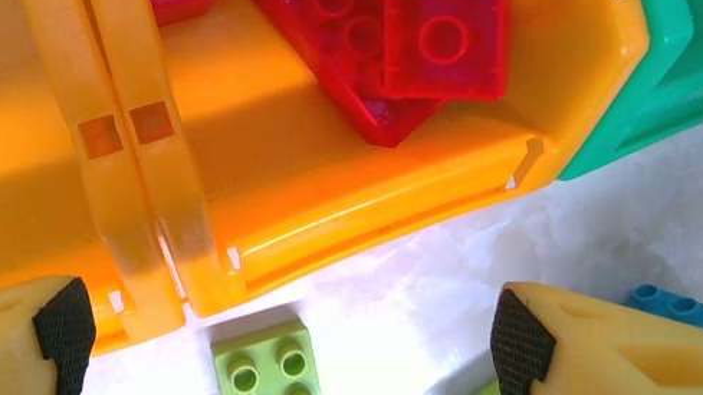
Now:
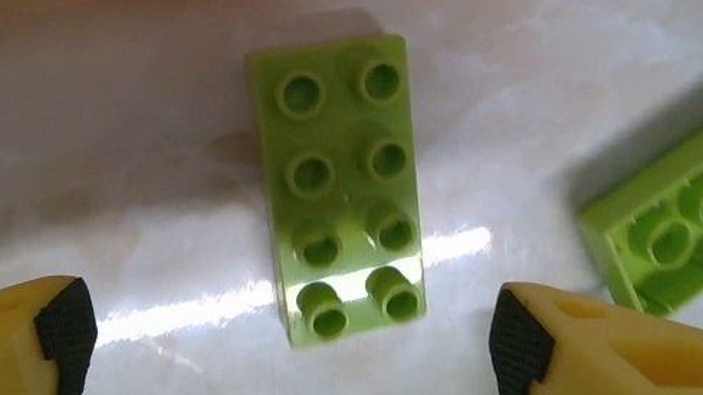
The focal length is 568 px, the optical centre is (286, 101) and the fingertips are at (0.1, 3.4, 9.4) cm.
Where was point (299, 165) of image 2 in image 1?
out of view
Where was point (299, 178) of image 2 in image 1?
out of view
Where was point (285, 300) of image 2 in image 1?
out of view
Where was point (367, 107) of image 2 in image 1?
[286, 379]
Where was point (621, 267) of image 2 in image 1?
out of view
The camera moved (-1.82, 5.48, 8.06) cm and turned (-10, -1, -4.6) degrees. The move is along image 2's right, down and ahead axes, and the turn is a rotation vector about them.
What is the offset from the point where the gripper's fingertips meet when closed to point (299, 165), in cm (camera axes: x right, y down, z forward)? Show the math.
Match in image 1: out of view, so can't triangulate
Estimated depth ≈ 11.2 cm
Right of the camera = (x − centre x) × depth / focal length = (299 − 286) × 11.2 / 568 = 0.3 cm
Down from the camera = (y − centre y) × depth / focal length = (165 − 101) × 11.2 / 568 = 1.3 cm
Offset = (right, down, depth) − fingertips = (0.3, 1.3, 11.2) − (0.1, 3.4, 9.4) = (0.2, -2.1, 1.8) cm
If I closed now, would that point be between the fingertips? no
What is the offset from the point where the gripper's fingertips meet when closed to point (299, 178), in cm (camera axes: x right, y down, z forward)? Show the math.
Match in image 1: out of view, so can't triangulate
Estimated depth ≈ 11.2 cm
Right of the camera = (x − centre x) × depth / focal length = (299 − 286) × 11.2 / 568 = 0.3 cm
Down from the camera = (y − centre y) × depth / focal length = (178 − 101) × 11.2 / 568 = 1.5 cm
Offset = (right, down, depth) − fingertips = (0.3, 1.5, 11.2) − (0.1, 3.4, 9.4) = (0.2, -1.9, 1.8) cm
If I closed now, would that point be between the fingertips? no
